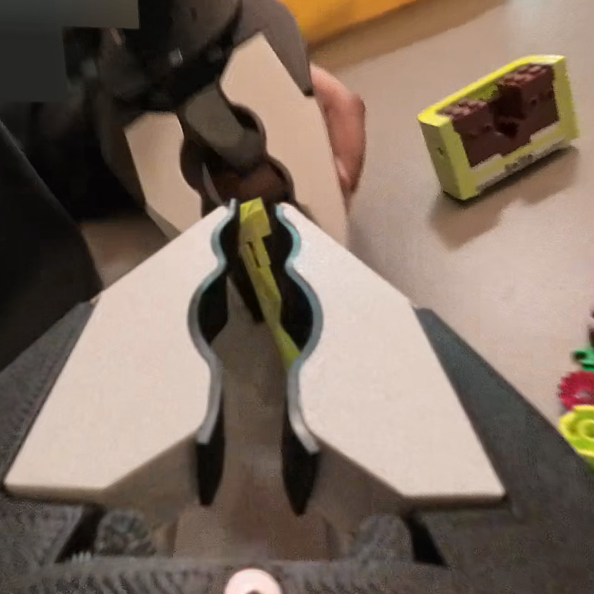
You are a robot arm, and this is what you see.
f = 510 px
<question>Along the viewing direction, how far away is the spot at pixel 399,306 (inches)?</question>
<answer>About 3.8 inches from the camera.</answer>
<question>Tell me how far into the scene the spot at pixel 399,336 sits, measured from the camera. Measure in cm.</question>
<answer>The depth is 9.0 centimeters.</answer>
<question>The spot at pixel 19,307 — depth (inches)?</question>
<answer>Looks like 9.7 inches.</answer>
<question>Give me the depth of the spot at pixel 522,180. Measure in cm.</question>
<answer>25.2 centimeters from the camera.</answer>
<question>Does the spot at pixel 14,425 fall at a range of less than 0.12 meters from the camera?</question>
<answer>yes</answer>
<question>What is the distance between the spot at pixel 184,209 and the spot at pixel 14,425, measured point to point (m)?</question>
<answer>They're about 0.123 meters apart.</answer>
